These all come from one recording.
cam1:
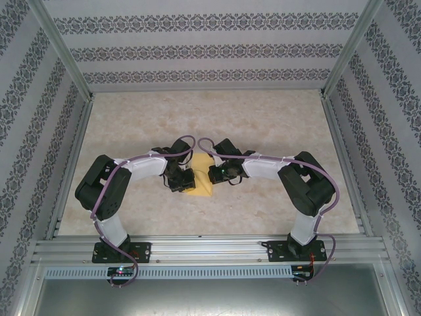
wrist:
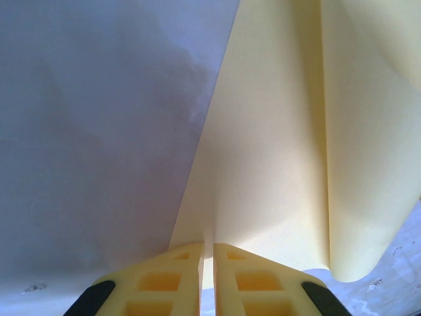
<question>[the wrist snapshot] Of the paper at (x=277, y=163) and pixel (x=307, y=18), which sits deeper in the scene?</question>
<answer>The paper at (x=277, y=163).</answer>
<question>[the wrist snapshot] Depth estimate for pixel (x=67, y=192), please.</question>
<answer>About 2.5 inches.</answer>
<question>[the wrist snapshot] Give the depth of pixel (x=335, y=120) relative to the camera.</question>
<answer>About 3.0 inches.</answer>
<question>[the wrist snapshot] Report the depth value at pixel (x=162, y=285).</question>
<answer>About 2.8 inches.</answer>
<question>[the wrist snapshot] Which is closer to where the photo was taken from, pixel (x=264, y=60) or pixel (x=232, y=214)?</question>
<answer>Pixel (x=264, y=60).</answer>
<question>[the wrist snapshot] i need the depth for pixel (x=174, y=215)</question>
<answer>About 3.1 inches.</answer>
